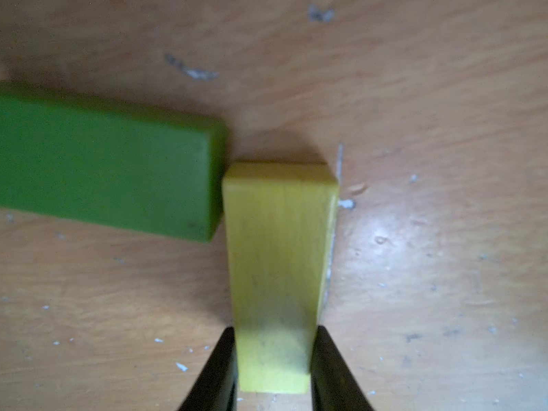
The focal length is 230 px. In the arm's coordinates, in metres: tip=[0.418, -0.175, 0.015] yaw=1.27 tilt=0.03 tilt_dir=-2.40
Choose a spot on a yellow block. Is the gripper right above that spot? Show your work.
Yellow block: pixel (275, 330)
Where the gripper would land: (271, 338)
Error right in the image: about 0.001 m
Error up in the image: about 0.019 m
Image right, in the arm's axes = (cos(yaw), sin(yaw)) = (cos(1.27), sin(1.27)) = (0.296, 0.955)
Image up, in the arm's axes = (-sin(yaw), cos(yaw)) = (-0.955, 0.296)
Move = error right * image right + error up * image up = 0.001 * (0.296, 0.955) + 0.019 * (-0.955, 0.296) = (-0.018, 0.007) m
New position = tip + move = (0.418, -0.175) + (-0.018, 0.007) = (0.400, -0.168) m
Length of the move = sqrt((-0.018)^2 + 0.007^2) = 0.019 m
Lined up (within 0.02 m)? 0.019 < 0.02, so yes
